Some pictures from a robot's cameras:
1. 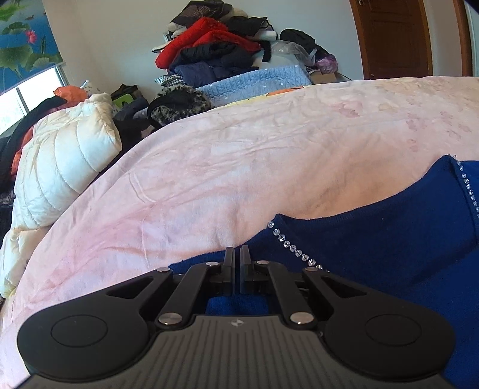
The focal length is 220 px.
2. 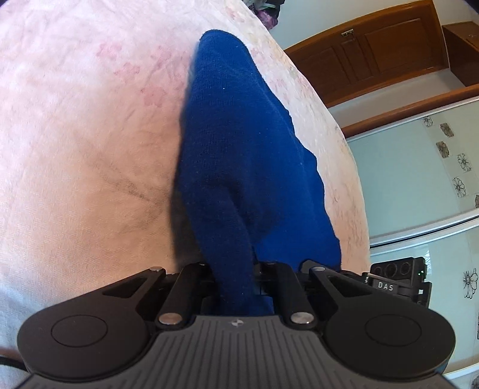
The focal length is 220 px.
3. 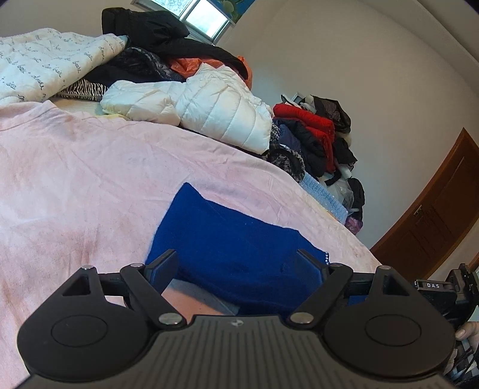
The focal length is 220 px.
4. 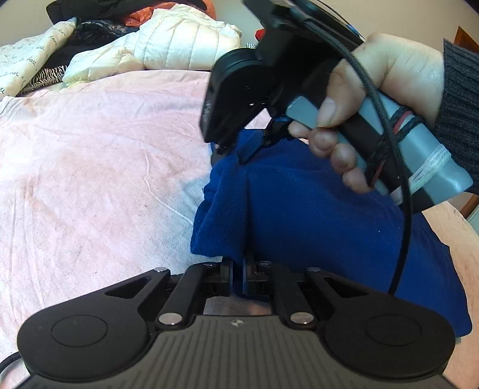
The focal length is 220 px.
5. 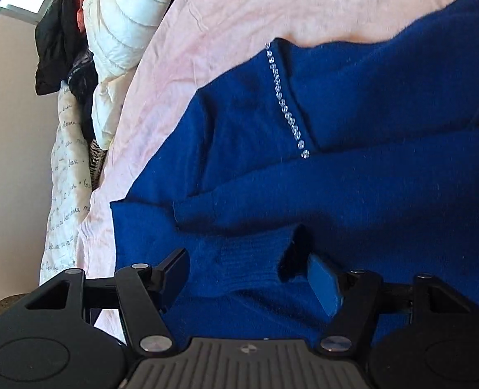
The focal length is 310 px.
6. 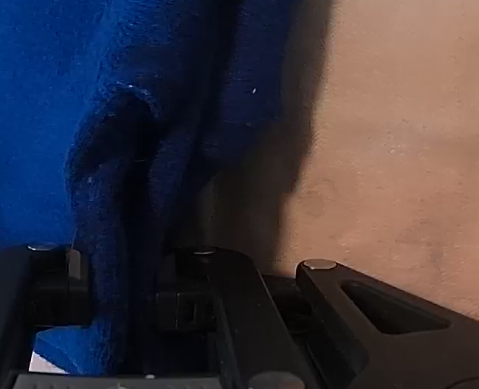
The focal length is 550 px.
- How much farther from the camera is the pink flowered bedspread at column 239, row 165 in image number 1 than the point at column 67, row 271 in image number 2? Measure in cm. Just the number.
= 17.4
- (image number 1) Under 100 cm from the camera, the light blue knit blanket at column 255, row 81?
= yep
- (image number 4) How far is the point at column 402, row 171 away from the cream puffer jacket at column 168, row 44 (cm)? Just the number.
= 56.8
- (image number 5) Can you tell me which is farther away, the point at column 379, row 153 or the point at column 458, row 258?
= point at column 379, row 153
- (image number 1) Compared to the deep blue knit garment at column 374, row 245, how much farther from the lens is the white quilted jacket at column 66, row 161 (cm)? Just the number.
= 19.5
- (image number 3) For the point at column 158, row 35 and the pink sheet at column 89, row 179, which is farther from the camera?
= point at column 158, row 35
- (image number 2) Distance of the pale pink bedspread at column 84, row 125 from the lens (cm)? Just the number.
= 8.5
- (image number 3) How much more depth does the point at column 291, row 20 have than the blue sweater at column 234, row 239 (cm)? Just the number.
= 174.1
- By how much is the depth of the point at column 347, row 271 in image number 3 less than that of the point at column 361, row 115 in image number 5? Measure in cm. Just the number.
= 6.5
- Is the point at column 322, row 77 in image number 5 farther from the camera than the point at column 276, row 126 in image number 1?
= nope
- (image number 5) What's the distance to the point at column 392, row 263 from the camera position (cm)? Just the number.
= 13.0
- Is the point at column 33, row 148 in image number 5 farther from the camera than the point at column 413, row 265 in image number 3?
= nope
